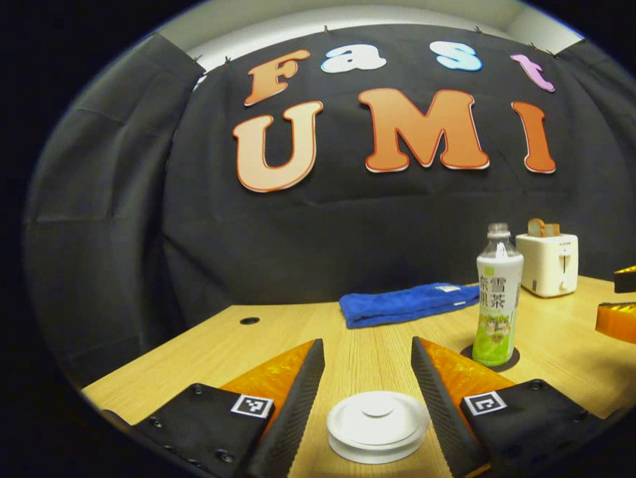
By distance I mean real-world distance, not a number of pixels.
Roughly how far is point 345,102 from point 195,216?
66.8cm

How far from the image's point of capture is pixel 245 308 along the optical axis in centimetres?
72.2

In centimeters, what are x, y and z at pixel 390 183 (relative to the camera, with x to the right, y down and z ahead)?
(20.1, -18.1, 61.3)

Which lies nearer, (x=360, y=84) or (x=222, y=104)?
(x=360, y=84)

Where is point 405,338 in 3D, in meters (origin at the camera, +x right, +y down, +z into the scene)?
(0.163, 0.222, 0.384)

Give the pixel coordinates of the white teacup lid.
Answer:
(377,426)

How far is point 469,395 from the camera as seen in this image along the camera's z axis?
0.06m

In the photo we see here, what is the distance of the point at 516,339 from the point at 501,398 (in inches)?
14.00

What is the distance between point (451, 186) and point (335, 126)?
409mm

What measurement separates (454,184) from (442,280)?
33.3 cm

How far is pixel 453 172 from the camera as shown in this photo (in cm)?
55.3

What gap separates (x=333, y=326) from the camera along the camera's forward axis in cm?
51.1

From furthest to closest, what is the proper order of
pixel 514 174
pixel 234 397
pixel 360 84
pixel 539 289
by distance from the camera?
pixel 360 84
pixel 514 174
pixel 539 289
pixel 234 397

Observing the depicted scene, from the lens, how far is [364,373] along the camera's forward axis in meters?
0.29

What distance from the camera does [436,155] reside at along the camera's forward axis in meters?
0.56

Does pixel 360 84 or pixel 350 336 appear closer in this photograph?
pixel 350 336

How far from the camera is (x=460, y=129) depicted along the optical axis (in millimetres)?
519

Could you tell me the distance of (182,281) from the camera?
2.462ft
